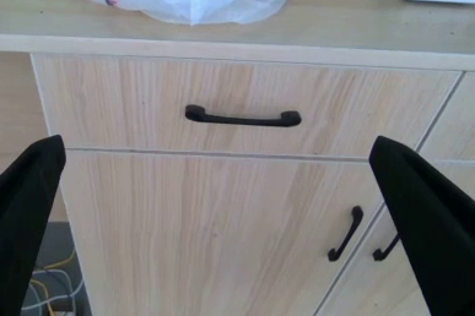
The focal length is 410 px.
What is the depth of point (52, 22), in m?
0.419
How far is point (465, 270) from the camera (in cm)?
8.7
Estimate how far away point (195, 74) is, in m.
0.429
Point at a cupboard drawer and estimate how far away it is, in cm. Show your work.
Pixel: (115, 99)
Edges: (43, 100), (434, 116)
Apparent span = sqrt((434 - 43)^2 + (116 - 100)^2) = 391 px
True span: about 44.6 cm
Distance from the camera = focal length * true span / apparent span = 410 * 44.6 / 391 = 46.8 cm
